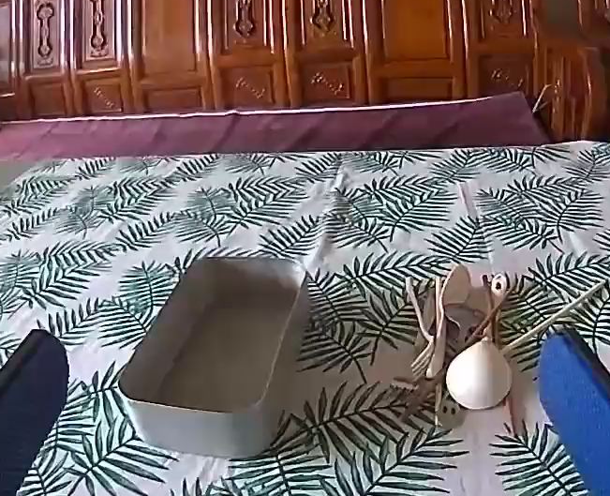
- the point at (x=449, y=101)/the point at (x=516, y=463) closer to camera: the point at (x=516, y=463)
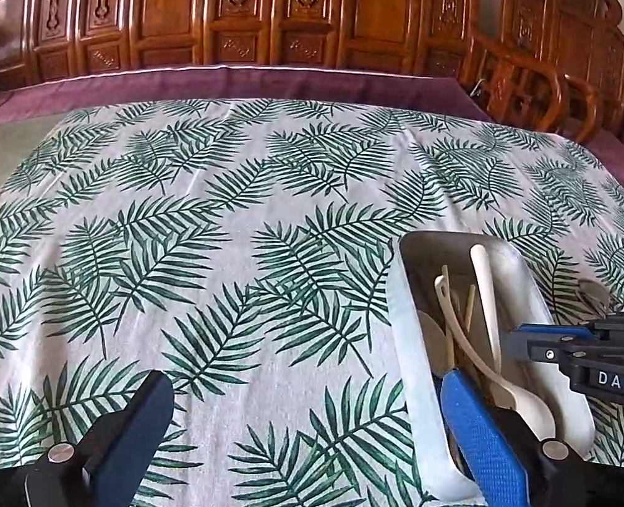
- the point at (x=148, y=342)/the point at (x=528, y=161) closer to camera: the point at (x=148, y=342)
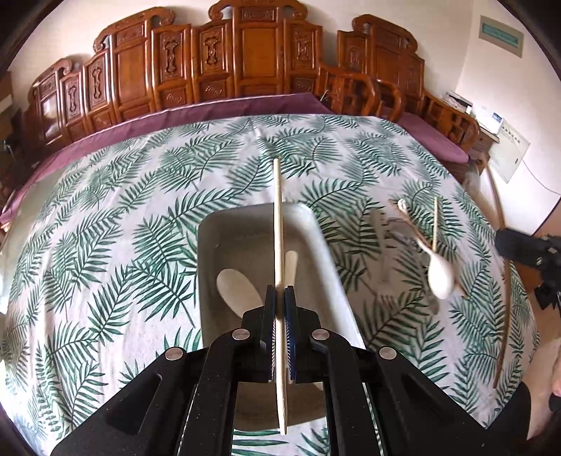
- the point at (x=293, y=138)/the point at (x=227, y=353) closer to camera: the point at (x=227, y=353)
